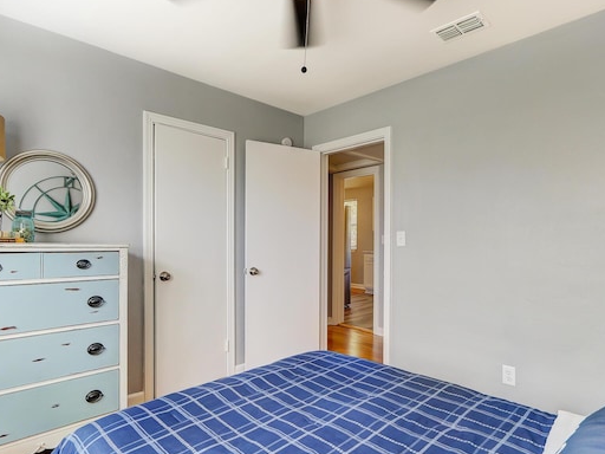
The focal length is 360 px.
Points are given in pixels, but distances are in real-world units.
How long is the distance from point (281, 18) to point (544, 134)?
1703 millimetres

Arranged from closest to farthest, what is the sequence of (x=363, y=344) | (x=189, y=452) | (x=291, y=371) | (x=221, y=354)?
(x=189, y=452) < (x=291, y=371) < (x=221, y=354) < (x=363, y=344)

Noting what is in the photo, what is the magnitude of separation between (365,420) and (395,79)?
8.29 ft

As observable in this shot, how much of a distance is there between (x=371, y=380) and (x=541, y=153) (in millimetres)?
1727

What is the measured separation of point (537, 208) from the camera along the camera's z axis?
2.19 meters

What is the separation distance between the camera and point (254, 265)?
3.16 meters

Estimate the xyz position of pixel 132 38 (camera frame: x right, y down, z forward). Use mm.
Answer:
(-1078, -1196, 2334)

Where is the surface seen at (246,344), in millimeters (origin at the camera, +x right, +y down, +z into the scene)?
(-483, 1017, 3076)

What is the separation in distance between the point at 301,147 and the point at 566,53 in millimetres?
2261

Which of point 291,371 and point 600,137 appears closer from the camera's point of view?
point 291,371

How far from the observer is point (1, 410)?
1.69 m

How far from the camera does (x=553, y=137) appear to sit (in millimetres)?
2144

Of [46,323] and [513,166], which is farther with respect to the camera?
[513,166]

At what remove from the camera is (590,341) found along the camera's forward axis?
77.9 inches

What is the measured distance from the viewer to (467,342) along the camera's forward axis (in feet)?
8.07

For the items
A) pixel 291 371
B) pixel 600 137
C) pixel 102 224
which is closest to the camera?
pixel 291 371

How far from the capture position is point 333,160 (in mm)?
5386

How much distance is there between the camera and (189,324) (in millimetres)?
2808

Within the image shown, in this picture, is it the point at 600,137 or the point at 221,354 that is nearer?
the point at 600,137

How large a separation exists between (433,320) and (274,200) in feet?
5.48

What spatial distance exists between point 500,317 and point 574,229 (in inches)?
27.1

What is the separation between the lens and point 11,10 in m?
2.08

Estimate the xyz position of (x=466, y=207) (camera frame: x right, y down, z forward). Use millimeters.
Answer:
(1145, -133, 2505)
